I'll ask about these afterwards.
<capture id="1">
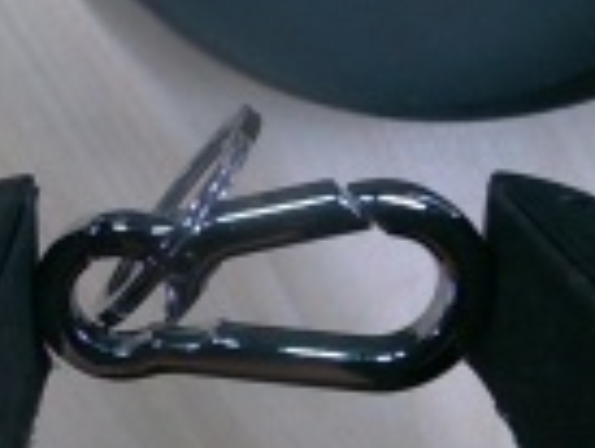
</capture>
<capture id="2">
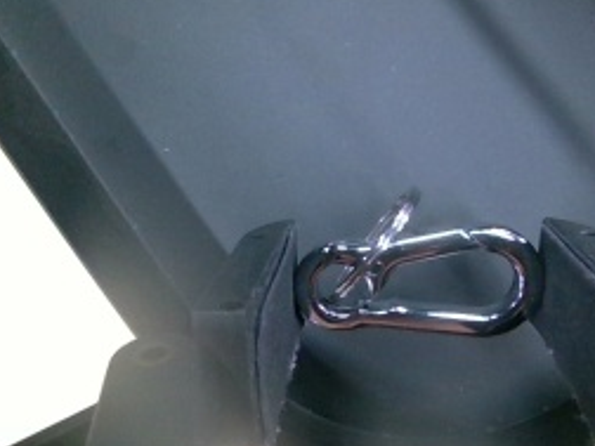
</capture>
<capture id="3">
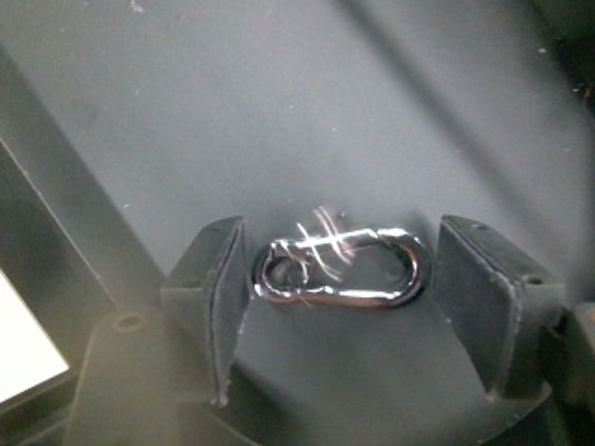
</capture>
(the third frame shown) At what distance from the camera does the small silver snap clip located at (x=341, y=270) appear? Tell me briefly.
Roughly 0.097 meters from the viewpoint.

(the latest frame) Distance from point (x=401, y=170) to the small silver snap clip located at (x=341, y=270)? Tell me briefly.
Around 0.038 meters, point to point.

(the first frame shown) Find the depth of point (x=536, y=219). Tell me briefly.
0.092 meters.

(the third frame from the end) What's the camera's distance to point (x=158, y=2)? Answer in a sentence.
Its depth is about 0.173 meters.

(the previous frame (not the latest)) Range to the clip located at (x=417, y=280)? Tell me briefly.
Roughly 0.123 meters from the viewpoint.

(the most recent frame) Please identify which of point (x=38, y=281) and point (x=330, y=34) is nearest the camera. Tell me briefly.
Should be point (x=38, y=281).

